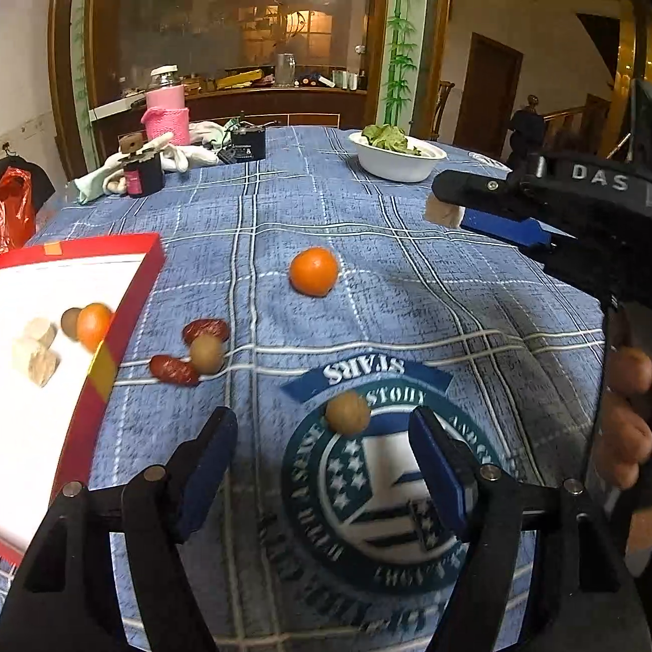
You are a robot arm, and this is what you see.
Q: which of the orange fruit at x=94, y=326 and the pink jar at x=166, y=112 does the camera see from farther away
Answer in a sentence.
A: Between the pink jar at x=166, y=112 and the orange fruit at x=94, y=326, the one that lies farther from the camera is the pink jar.
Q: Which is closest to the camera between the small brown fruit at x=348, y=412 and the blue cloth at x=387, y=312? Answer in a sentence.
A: The small brown fruit at x=348, y=412 and the blue cloth at x=387, y=312 differ in depth, and the closer of them is the small brown fruit.
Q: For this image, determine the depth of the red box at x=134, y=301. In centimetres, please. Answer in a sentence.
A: The camera sees the red box at x=134, y=301 at a depth of 18.8 centimetres.
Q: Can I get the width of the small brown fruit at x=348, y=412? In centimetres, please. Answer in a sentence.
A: The true width of the small brown fruit at x=348, y=412 is 2.2 centimetres.
